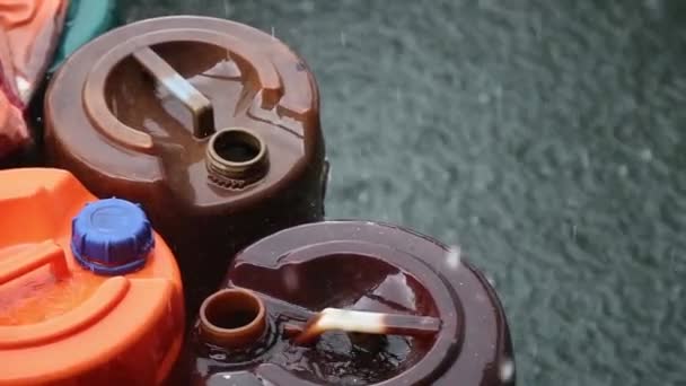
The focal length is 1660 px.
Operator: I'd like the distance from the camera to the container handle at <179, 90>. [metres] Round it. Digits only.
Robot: 1.55
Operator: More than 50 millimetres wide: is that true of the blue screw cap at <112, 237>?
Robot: Yes.
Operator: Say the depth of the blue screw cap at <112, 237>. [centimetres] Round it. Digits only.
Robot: 138
